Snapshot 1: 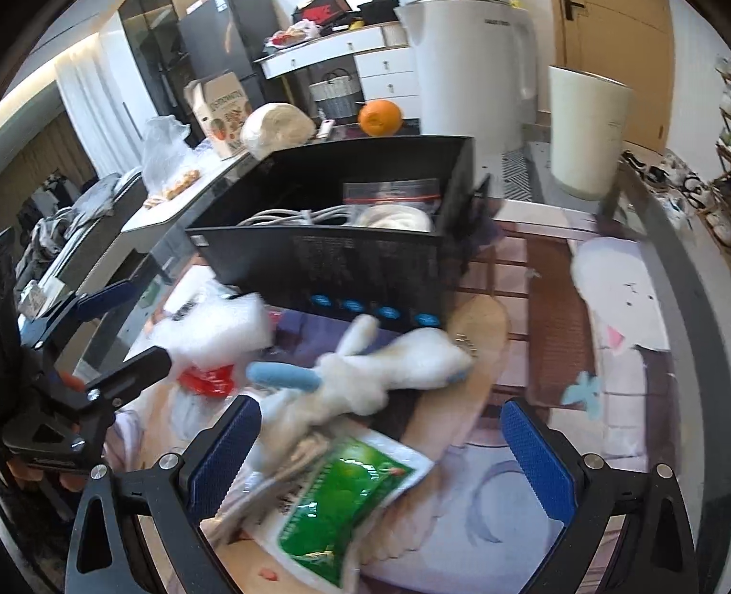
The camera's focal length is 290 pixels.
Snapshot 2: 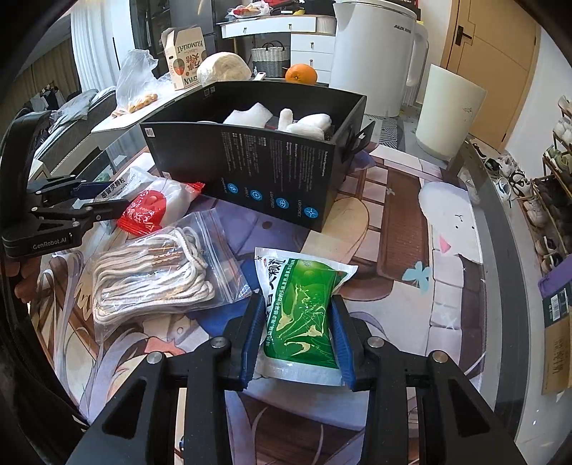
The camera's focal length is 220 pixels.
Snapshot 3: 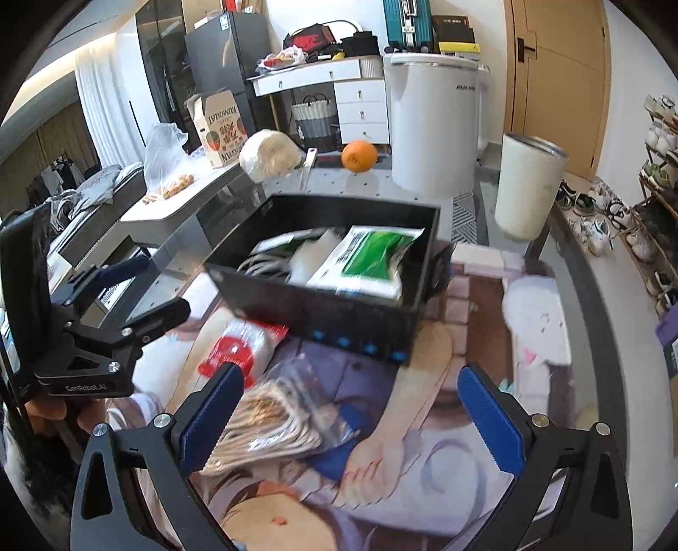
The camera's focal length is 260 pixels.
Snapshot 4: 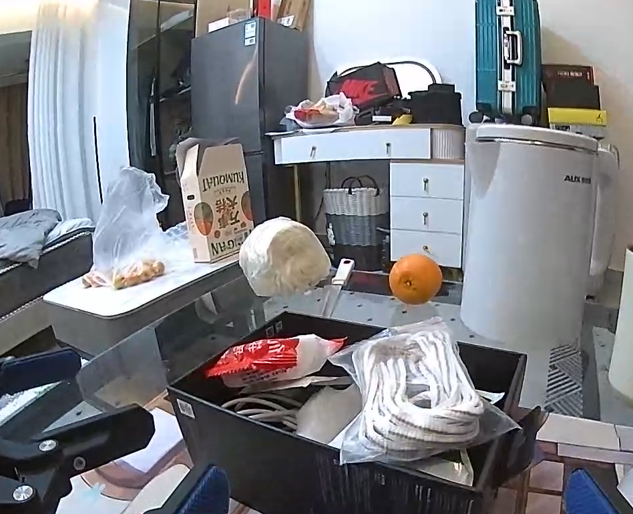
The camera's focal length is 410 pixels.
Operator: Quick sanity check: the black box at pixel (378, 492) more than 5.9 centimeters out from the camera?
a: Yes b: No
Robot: a: Yes
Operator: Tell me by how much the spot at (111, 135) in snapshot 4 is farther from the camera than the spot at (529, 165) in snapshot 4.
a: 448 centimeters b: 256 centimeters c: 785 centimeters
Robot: b: 256 centimeters
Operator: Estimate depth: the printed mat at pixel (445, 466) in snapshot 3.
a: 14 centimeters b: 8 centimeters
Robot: a: 14 centimeters
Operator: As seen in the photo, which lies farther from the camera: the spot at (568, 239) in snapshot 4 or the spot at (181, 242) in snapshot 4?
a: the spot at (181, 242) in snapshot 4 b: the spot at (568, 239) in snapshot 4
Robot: a: the spot at (181, 242) in snapshot 4
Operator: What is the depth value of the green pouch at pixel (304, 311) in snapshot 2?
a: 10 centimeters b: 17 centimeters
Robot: a: 10 centimeters
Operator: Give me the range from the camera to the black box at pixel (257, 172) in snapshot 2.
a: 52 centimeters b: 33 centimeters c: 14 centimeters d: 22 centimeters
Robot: c: 14 centimeters
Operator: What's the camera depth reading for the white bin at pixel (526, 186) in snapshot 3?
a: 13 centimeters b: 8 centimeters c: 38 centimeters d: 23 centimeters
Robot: d: 23 centimeters
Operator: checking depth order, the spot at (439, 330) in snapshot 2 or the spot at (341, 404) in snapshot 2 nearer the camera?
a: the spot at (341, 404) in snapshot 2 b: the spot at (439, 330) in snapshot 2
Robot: a: the spot at (341, 404) in snapshot 2
